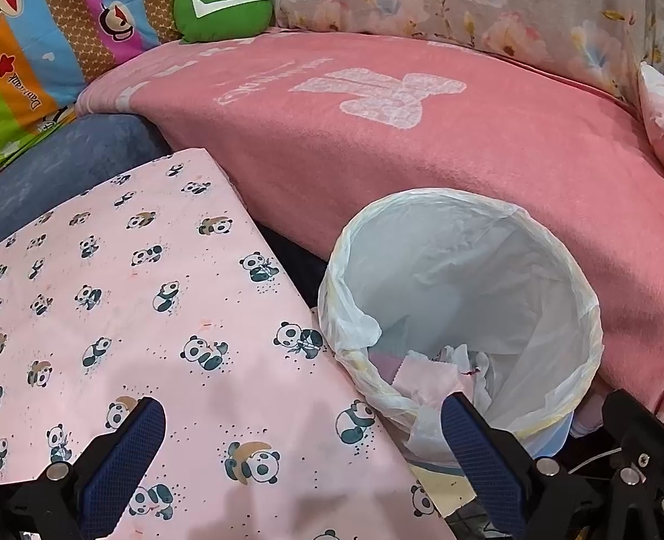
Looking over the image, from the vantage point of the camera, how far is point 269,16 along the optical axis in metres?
0.956

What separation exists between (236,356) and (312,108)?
0.335 m

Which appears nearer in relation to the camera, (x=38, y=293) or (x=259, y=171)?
(x=38, y=293)

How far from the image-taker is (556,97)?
51.4cm

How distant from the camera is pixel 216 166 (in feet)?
1.366

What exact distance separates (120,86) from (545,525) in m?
1.015

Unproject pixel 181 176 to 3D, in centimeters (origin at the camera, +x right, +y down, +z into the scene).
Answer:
(-19.2, -12.5, 39.9)

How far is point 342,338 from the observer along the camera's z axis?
216 millimetres

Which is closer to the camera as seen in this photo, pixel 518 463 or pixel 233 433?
pixel 518 463

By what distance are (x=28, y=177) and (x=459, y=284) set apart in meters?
0.891

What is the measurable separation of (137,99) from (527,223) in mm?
772

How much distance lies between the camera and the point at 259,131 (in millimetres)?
446

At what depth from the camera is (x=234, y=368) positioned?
221 millimetres

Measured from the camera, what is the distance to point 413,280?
40.5 centimetres

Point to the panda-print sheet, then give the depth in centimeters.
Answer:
(103, 324), 24.5 centimeters

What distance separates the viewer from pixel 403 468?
0.175 metres

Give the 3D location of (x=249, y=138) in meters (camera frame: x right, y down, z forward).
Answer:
(-0.117, -0.197, 0.465)

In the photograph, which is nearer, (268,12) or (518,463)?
(518,463)
